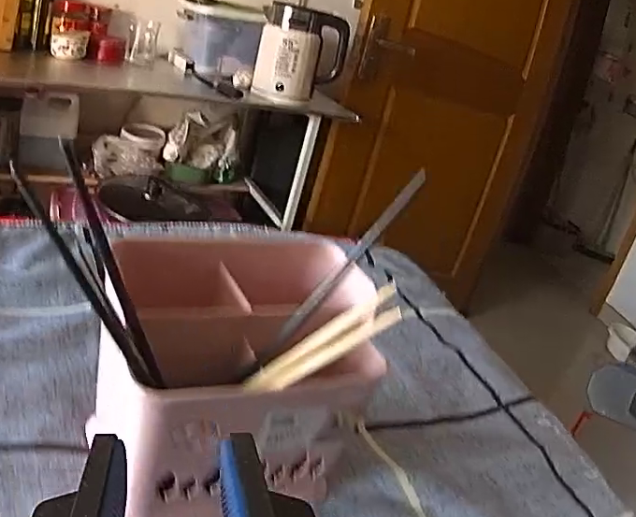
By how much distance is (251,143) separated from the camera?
68.93 inches

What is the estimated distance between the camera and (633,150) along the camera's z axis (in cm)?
370.7

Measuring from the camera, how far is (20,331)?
401mm

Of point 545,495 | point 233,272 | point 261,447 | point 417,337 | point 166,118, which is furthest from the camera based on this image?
point 166,118

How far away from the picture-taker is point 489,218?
203.0 cm

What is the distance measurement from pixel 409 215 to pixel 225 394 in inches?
64.33

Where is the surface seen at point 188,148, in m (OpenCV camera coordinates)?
(-0.367, -0.323, 1.623)

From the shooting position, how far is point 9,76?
3.491ft

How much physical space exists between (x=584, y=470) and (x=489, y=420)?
0.107m

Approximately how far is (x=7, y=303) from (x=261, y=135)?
1.377 meters

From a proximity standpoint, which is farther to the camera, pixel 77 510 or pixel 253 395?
pixel 253 395

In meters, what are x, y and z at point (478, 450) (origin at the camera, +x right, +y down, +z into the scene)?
(0.141, 0.155, 0.455)

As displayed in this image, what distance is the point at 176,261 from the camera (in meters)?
0.324

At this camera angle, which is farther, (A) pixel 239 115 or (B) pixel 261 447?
(A) pixel 239 115

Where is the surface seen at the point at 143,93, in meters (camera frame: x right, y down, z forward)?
(-0.367, -0.368, 1.184)

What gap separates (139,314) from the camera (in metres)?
0.277

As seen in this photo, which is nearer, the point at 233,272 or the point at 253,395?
the point at 253,395

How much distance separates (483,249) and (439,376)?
64.75 inches

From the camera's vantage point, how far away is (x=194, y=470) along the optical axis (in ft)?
0.957

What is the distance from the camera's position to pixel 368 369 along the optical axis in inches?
13.19

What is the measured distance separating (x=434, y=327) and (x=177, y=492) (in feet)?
1.261

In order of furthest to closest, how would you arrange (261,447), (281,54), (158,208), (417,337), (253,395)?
1. (158,208)
2. (281,54)
3. (417,337)
4. (261,447)
5. (253,395)

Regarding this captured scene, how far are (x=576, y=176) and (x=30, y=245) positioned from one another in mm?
3670
